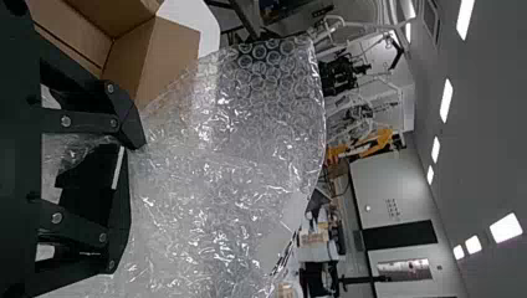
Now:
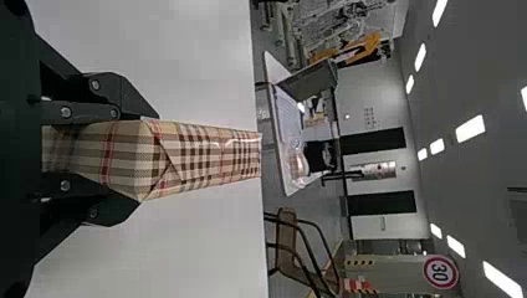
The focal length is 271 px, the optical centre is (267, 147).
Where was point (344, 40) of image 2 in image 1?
[354, 137]
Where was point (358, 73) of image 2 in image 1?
[375, 164]
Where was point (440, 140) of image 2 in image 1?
[475, 238]
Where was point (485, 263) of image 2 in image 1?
out of view
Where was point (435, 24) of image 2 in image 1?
[444, 120]
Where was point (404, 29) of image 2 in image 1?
[415, 123]
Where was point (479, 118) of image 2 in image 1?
[512, 217]
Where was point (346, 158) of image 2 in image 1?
[371, 254]
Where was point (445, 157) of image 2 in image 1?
[485, 259]
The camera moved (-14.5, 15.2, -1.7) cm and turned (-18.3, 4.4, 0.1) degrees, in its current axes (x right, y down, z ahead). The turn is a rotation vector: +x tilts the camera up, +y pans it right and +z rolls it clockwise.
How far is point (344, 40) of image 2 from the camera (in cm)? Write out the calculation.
Same point in image 1: (354, 137)
Lens distortion: small
With the camera's turn undone = (354, 137) rotated by (18.3, -4.4, -0.1) degrees = (336, 47)
Shift in x = 336 − 344 = -8 px, too small to triangulate
Estimated depth ≈ 494.0 cm
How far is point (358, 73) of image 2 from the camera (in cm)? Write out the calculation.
Same point in image 1: (375, 164)
Lens distortion: small
With the camera's turn undone = (375, 164) rotated by (18.3, -4.4, -0.1) degrees = (354, 76)
Shift in x = 354 − 358 = -4 px, too small to triangulate
Estimated depth ≈ 1031.2 cm
